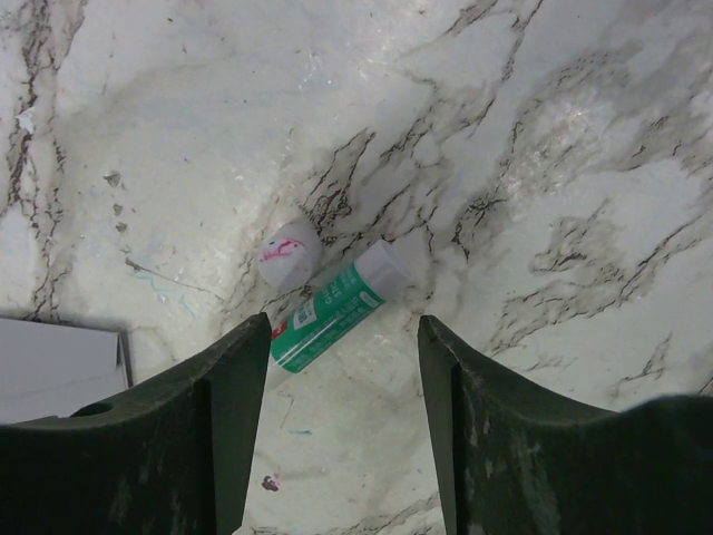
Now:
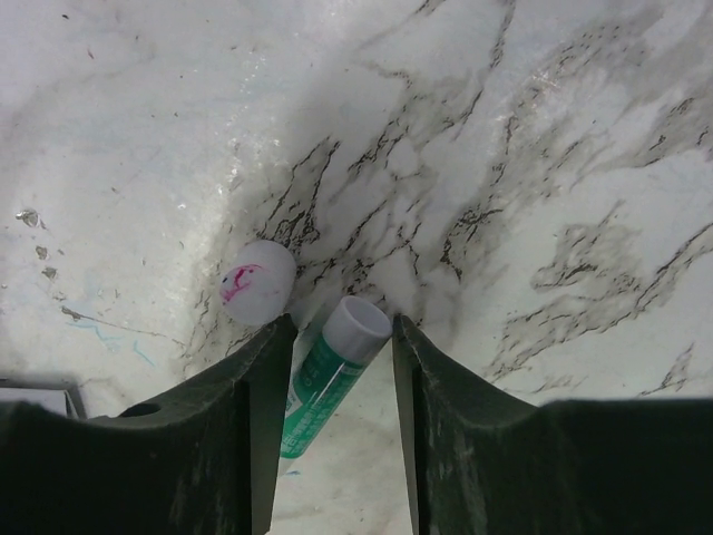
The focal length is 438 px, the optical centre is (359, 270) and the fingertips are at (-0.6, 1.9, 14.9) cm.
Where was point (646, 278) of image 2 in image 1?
[629, 269]
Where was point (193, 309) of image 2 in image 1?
[236, 268]
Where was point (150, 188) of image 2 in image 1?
[216, 161]
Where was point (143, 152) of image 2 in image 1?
[213, 130]
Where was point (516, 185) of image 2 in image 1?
[519, 179]
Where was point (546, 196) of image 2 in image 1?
[544, 191]
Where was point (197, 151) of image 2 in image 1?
[258, 132]
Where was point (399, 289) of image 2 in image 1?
[415, 263]
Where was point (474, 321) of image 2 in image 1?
[477, 298]
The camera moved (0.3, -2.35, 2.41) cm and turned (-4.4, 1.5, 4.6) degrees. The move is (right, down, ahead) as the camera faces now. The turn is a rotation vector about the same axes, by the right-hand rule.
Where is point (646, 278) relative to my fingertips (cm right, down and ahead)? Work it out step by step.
In image 1: (629, 269)
Lens distortion: small
Corrected for the turn = (629, 269) rotated by (4.4, -1.5, -4.6) degrees = (612, 215)
Parallax in y = 215 - 278 = -63 px
Pixels from centre = 215 - 270 = -55 px
Depth = (focal length × move down - pixels from centre × move ahead) / parallax = (438 × (-2.35) - (-55) × 2.41) / (-63) = (-1029.3 - (-132.55)) / (-63) = -896.75 / (-63) = 14.2 cm
Right of the camera = (x - centre x) × depth / focal length = (646 - 359) × 14.2 / 438 = 9.3 cm
Down from the camera = (y - centre y) × depth / focal length = (278 - 270) × 14.2 / 438 = 0.3 cm
Offset = (right, down, depth) - fingertips = (9.3, 0.3, 14.2) - (-0.6, 1.9, 14.9) = (9.9, -1.6, -0.7) cm
Between the fingers? no
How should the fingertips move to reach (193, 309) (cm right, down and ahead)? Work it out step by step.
In image 1: (236, 268)
Lens distortion: small
Corrected for the turn = (236, 268) rotated by (4.4, -1.5, -4.6) degrees = (222, 245)
Parallax in y = 245 - 309 = -64 px
Pixels from centre = 245 - 270 = -25 px
Depth = (focal length × move down - pixels from centre × move ahead) / parallax = (438 × (-2.35) - (-25) × 2.41) / (-64) = (-1029.3 - (-60.25)) / (-64) = -969.05 / (-64) = 15.1 cm
Right of the camera = (x - centre x) × depth / focal length = (193 - 359) × 15.1 / 438 = -5.7 cm
Down from the camera = (y - centre y) × depth / focal length = (309 - 270) × 15.1 / 438 = 1.3 cm
Offset = (right, down, depth) - fingertips = (-5.7, 1.3, 15.1) - (-0.6, 1.9, 14.9) = (-5.1, -0.6, 0.2) cm
Between the fingers? no
